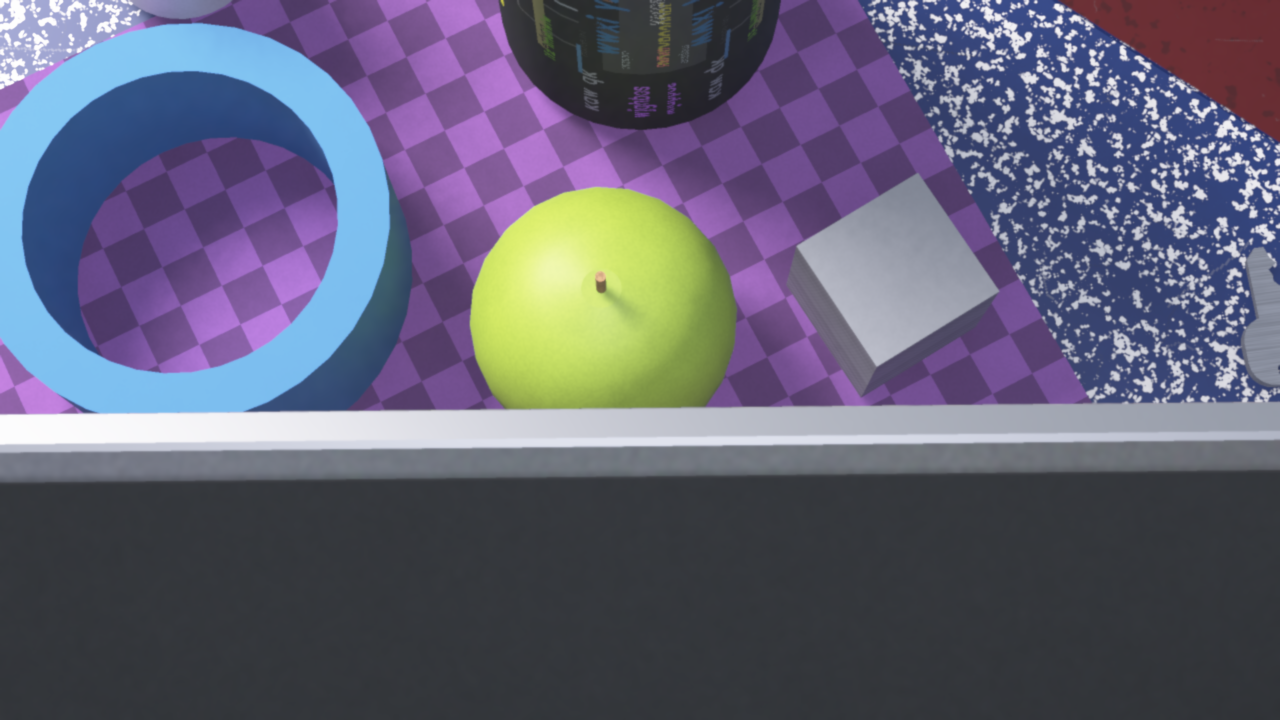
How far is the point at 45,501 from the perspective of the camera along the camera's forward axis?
32.7cm

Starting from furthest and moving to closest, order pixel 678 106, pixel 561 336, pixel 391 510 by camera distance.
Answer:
pixel 678 106, pixel 561 336, pixel 391 510

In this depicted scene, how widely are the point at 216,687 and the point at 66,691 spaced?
29mm

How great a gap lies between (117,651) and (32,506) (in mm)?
45

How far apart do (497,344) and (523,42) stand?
0.085 meters

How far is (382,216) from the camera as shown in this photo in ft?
1.546

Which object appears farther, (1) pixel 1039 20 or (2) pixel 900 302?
(1) pixel 1039 20

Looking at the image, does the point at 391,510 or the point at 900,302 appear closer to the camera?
the point at 391,510

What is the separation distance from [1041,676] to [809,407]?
8.6cm

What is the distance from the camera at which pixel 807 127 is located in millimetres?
527

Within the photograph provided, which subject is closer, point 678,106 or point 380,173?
point 380,173

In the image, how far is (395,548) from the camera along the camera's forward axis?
33.8cm

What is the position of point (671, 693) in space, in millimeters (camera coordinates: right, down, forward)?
(6, 64, 375)

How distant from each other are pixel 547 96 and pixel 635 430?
0.220 meters

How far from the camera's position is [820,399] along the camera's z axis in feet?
1.673

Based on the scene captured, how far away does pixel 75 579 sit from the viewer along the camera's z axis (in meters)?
0.345

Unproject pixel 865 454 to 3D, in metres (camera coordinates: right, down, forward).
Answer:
(0.037, 0.015, 0.320)

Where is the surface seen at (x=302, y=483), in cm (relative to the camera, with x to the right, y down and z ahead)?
(-5.6, 2.0, 32.4)

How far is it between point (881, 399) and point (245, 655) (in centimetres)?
20.5

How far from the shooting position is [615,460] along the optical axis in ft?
1.054

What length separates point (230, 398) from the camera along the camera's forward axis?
0.461 m

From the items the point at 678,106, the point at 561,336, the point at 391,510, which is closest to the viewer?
the point at 391,510

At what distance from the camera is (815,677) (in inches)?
14.59
